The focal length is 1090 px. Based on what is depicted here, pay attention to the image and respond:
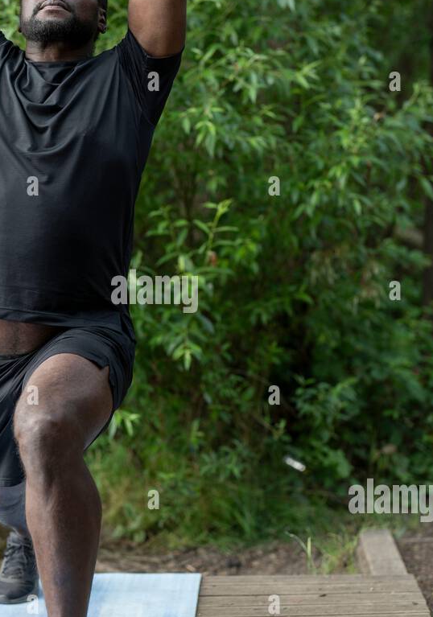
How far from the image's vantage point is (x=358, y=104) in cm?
397

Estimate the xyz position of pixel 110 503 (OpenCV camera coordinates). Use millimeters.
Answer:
(-444, 817, 4546)

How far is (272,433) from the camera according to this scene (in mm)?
4770

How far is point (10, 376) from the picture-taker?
2.52 meters

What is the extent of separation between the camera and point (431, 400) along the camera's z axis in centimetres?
519

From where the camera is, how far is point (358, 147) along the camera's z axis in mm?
3955

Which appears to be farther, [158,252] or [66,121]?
[158,252]

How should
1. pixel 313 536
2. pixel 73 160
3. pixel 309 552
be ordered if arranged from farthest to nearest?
pixel 313 536 → pixel 309 552 → pixel 73 160

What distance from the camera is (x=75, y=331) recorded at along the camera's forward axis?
246 centimetres

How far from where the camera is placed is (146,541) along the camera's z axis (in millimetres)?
4442

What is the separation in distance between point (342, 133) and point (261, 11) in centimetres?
61

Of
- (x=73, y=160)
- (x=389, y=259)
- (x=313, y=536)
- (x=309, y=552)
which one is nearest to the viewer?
(x=73, y=160)

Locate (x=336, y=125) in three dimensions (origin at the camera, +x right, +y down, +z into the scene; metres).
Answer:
(0.45, -0.69, 4.15)

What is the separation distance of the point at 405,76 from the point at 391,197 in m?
2.72

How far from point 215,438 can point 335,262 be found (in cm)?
89

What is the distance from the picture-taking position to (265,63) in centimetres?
416

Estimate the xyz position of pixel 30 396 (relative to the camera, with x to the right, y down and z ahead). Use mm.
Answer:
(-391, 186, 2271)

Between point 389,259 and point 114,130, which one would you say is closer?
point 114,130

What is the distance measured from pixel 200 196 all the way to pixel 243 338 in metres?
0.63

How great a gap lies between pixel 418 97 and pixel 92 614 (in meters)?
2.52

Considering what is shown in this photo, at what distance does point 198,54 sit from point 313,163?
0.65m

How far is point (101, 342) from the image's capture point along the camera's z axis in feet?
8.04

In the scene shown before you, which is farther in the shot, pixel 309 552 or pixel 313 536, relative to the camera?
pixel 313 536
